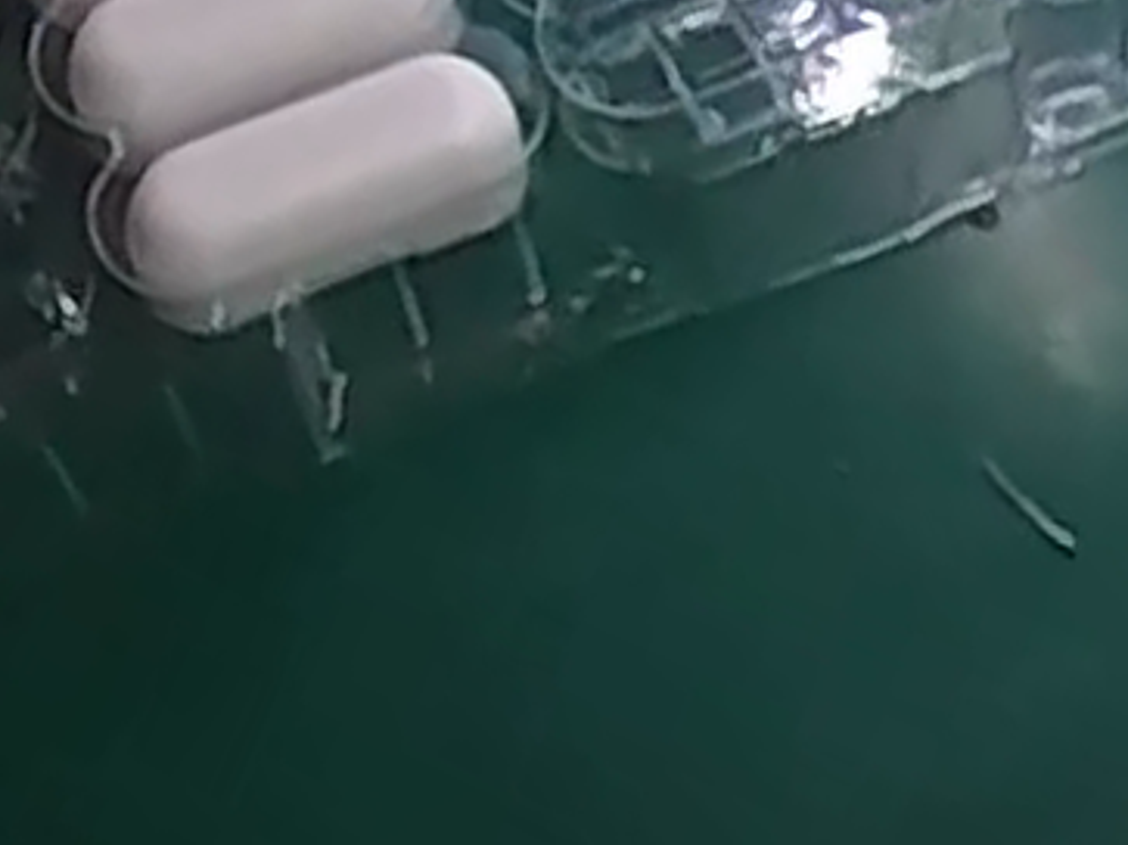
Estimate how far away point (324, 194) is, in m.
0.354
